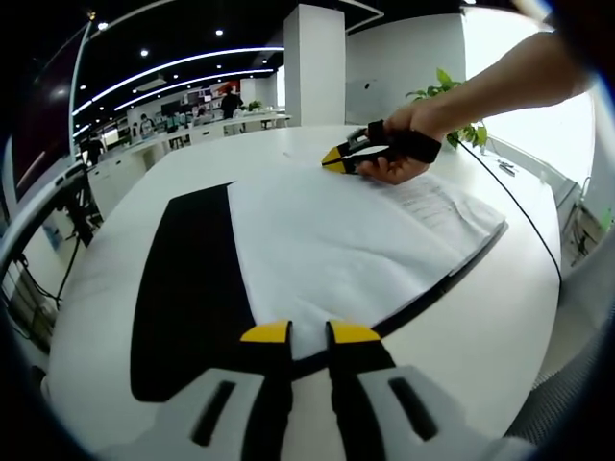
how far past the spot at pixel x=418, y=324 is the spot at pixel x=364, y=72, depth-wise
(1) 61.8 centimeters (2) 123.7 centimeters (3) 495.2 centimeters (4) 247.5 centimeters
4
For my depth test, please say which of the spot at pixel x=406, y=354 and the spot at pixel x=159, y=193 is the farther object.
(1) the spot at pixel x=159, y=193 (2) the spot at pixel x=406, y=354
1
depth from camera for the spot at pixel x=423, y=131
(1) 29.5 centimeters (2) 12.6 centimeters (3) 19.3 centimeters
3
How distant is the spot at pixel x=364, y=72 from the spot at pixel x=418, y=324?
(1) 231.9 centimeters (2) 141.1 centimeters (3) 381.3 centimeters
3
Estimate how far from the lens the spot at pixel x=136, y=203 is.
(1) 30.2 centimeters (2) 48.0 centimeters
1
Depth of the spot at pixel x=345, y=268 from the viewer?
(1) 52.9 centimeters (2) 16.0 centimeters (3) 29.1 centimeters
2
